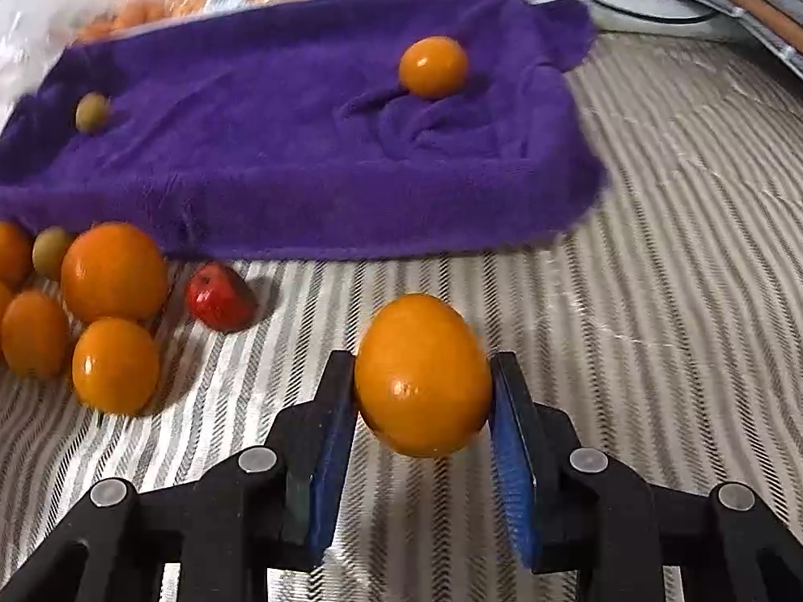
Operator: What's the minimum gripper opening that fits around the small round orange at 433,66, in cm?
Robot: 3.5 centimeters.
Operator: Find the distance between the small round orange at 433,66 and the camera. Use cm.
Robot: 23.9 centimeters.
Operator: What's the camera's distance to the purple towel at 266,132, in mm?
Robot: 250 millimeters.
